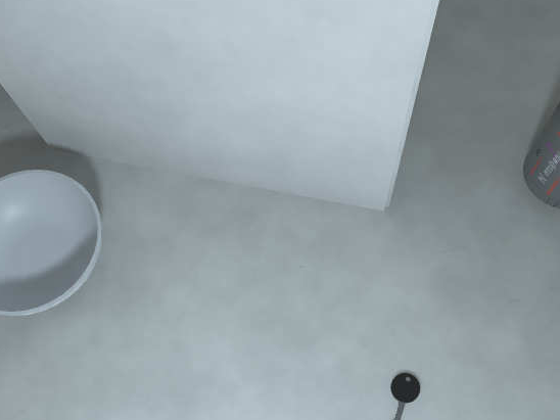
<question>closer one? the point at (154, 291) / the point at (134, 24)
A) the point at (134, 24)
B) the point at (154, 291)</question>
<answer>A</answer>
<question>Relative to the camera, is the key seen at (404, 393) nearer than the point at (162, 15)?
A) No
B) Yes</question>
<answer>A</answer>
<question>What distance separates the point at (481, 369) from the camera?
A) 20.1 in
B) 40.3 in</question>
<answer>A</answer>
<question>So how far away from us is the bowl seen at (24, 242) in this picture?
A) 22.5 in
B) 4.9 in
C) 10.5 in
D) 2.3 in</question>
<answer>A</answer>
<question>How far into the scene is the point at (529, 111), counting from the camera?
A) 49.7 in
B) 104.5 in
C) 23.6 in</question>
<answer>C</answer>
